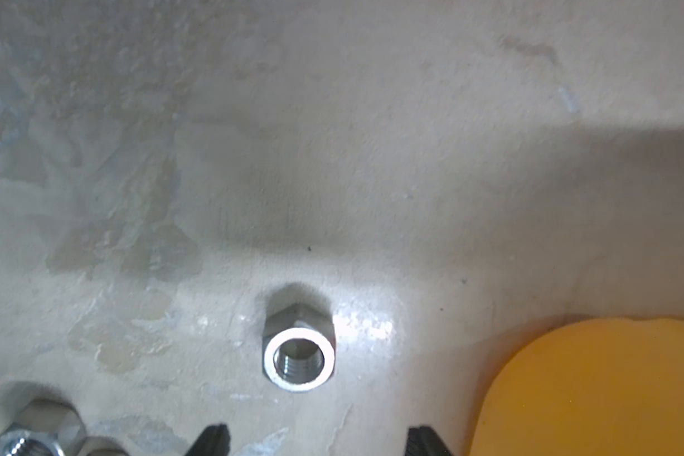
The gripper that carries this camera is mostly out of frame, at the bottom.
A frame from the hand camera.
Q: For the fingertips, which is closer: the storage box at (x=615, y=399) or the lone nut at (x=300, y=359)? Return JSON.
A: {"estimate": "lone nut"}
